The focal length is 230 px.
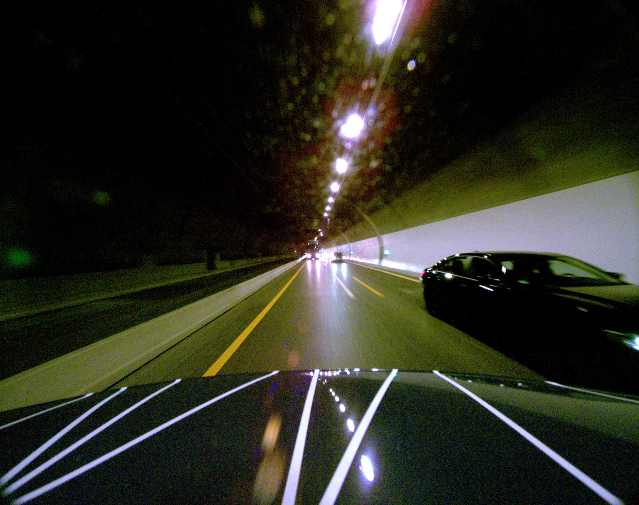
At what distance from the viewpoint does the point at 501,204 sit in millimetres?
8080

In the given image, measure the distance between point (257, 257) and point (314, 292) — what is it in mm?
32034

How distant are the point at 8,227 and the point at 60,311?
10.4ft

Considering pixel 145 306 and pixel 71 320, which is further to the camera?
pixel 145 306

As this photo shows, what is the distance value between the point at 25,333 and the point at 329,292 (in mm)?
8259

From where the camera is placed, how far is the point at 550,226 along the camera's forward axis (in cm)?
670

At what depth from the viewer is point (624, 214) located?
5.08m

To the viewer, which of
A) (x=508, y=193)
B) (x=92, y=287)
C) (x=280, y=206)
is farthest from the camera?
(x=280, y=206)

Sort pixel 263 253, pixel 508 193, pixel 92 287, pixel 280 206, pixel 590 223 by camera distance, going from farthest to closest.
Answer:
pixel 263 253, pixel 280 206, pixel 92 287, pixel 508 193, pixel 590 223

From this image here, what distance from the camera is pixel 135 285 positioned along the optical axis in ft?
40.2

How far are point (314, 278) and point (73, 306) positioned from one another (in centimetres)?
1052

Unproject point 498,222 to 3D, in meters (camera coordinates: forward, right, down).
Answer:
(8.61, 6.61, -1.10)

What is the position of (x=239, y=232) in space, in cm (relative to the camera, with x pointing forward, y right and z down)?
(2834, -981, -247)

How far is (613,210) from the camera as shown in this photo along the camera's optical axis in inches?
206

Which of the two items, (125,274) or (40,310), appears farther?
(125,274)

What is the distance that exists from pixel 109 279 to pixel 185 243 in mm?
6886

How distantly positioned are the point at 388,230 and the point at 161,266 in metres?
17.4

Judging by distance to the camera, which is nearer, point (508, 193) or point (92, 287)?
point (508, 193)

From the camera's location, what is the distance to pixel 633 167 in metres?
4.72

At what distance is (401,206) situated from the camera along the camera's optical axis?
15.3 meters

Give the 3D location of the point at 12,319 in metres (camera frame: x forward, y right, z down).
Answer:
(6.34, -8.52, 1.85)

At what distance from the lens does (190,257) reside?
723 inches

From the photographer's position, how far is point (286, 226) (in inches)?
1381
